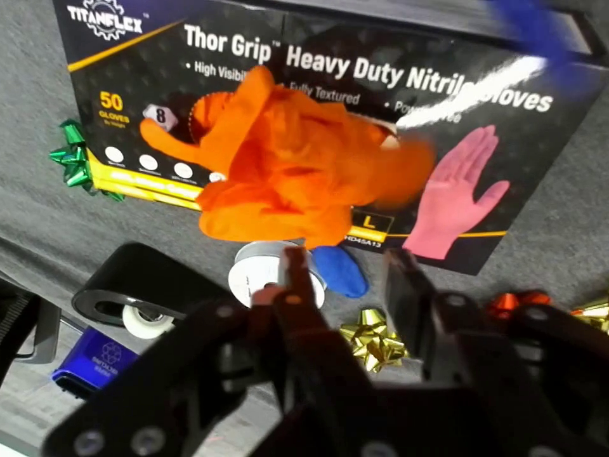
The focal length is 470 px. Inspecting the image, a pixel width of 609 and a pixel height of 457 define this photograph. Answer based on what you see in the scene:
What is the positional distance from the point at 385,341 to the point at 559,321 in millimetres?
293

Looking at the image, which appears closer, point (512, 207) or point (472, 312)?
point (472, 312)

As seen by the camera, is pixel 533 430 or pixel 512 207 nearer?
pixel 533 430

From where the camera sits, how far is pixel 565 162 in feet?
0.938

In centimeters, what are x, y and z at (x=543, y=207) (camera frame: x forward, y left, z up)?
(31.0, -15.1, 1.3)

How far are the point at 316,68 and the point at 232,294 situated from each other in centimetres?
27.9

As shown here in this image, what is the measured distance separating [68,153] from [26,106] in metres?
0.048

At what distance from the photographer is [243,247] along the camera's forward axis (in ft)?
1.272

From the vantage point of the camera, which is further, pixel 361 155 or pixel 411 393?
pixel 361 155

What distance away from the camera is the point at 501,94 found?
0.205 meters

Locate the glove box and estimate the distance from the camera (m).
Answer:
(342, 69), 0.208 m

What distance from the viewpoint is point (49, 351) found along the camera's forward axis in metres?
0.931

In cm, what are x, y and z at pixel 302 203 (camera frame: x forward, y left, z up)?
(21.1, 0.1, 1.1)

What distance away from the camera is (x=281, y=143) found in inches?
7.47

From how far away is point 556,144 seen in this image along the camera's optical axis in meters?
0.217

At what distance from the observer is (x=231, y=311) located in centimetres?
11.8

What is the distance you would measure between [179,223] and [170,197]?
0.102 m

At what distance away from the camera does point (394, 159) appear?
0.743 ft
